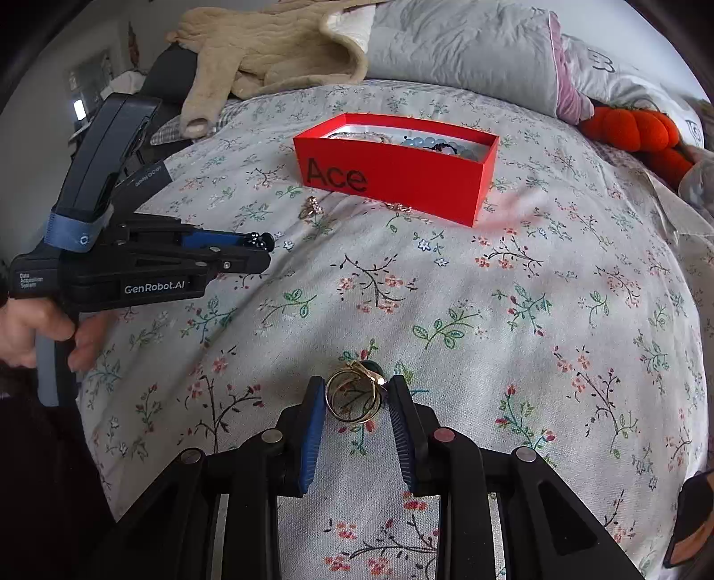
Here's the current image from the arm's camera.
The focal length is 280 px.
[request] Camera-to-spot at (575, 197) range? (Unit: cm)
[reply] 22.6 cm
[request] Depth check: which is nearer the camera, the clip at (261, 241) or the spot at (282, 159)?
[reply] the clip at (261, 241)
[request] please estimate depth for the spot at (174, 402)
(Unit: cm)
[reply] 12.4 cm
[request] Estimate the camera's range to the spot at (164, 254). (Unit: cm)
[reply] 11.5 cm
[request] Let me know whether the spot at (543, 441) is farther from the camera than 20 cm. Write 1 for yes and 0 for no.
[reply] 0
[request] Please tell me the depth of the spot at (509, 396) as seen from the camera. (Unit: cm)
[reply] 12.1 cm
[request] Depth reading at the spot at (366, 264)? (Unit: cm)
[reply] 18.2 cm
